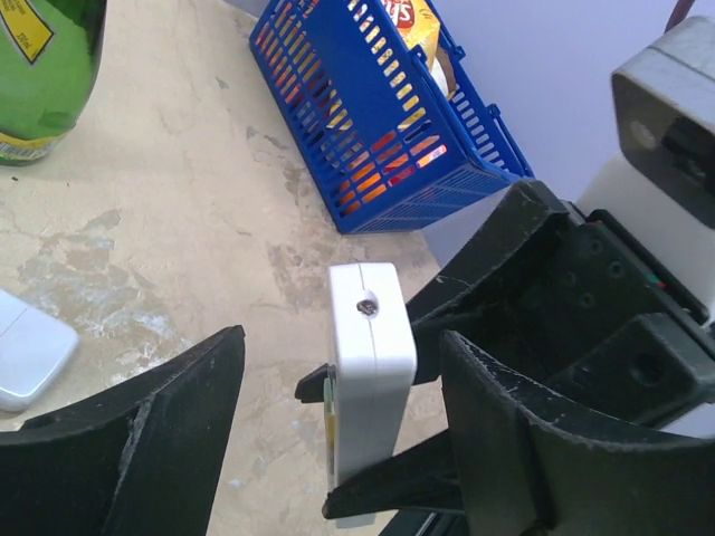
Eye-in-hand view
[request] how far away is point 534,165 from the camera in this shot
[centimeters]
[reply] 69.3 centimeters
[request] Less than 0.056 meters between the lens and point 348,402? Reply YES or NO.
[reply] NO
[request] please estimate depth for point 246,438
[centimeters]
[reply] 33.7 centimeters
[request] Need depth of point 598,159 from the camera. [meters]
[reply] 0.642 meters
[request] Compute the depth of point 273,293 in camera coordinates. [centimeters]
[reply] 43.3 centimeters
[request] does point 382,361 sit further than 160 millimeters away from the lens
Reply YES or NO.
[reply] NO
